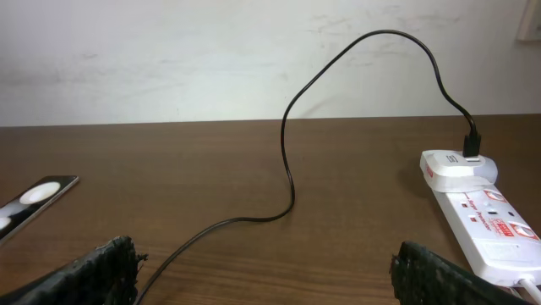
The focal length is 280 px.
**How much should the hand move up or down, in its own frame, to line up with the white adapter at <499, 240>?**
Down: 0.113 m

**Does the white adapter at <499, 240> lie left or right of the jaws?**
Right

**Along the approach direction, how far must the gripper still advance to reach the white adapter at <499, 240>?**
0.131 m

